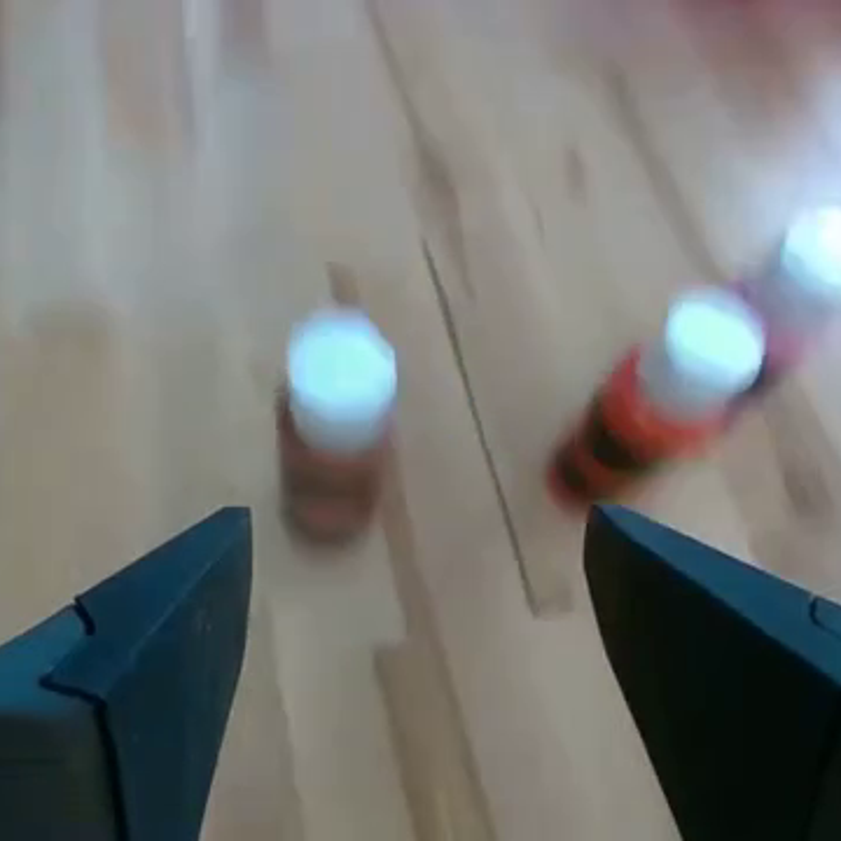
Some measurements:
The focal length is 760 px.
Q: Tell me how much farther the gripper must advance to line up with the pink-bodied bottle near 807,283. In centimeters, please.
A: 11.6
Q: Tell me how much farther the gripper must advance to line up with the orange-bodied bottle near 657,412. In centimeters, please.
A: 10.3
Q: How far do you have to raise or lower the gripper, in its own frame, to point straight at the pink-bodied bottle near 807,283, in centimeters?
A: up: 1.6
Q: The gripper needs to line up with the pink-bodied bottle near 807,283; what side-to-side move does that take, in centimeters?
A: right: 11.4
